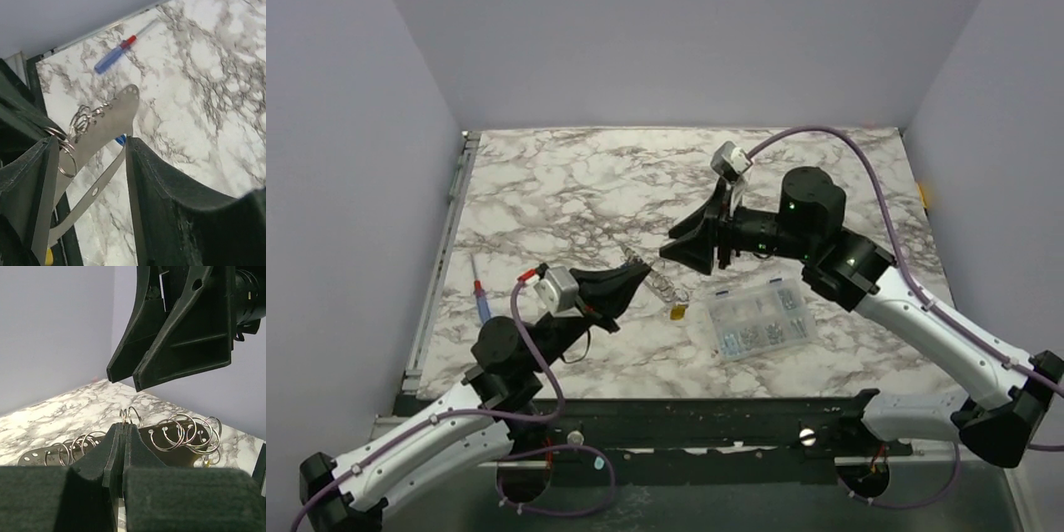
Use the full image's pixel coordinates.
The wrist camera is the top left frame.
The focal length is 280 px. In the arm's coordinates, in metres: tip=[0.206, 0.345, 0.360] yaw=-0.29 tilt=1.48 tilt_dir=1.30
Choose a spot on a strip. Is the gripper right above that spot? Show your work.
Strip: at (102, 126)
Spot straight below the gripper: (160, 245)
Gap right in the image ≈ -0.005 m
Gap up in the image ≈ 0.036 m
Image right, in the arm's axes = (cos(yaw), sin(yaw)) = (cos(-0.29), sin(-0.29)) = (0.958, -0.286)
Image up, in the arm's axes = (-sin(yaw), cos(yaw)) = (0.286, 0.958)
Move = gap right × image right + gap up × image up = -0.005 × (0.958, -0.286) + 0.036 × (0.286, 0.958) = (0.006, 0.036) m
Target = tip + move = (0.206, 0.345) + (0.006, 0.036) = (0.212, 0.381) m
Length of the move = √(0.006² + 0.036²) = 0.036 m
Lined up (within 0.02 m)? 0.036 ≥ 0.02, so no
